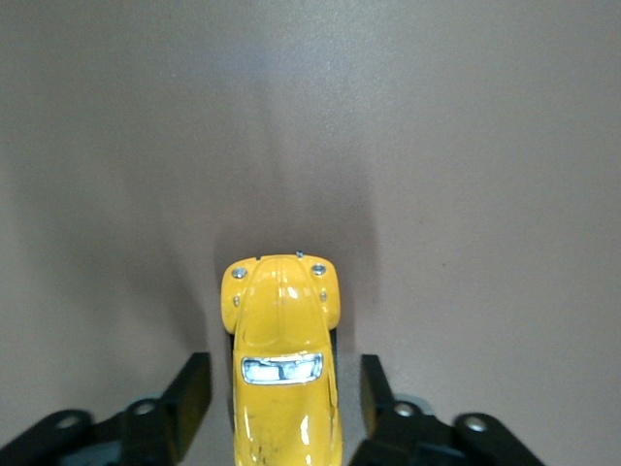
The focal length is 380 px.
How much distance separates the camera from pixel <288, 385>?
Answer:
~5.3 inches.
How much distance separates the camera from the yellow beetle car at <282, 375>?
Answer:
~5.3 inches.
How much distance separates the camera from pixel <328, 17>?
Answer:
~6.1 inches.
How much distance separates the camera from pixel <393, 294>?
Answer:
~6.7 inches.
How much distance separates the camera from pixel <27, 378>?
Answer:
~6.4 inches.
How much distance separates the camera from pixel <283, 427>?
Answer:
~5.3 inches.
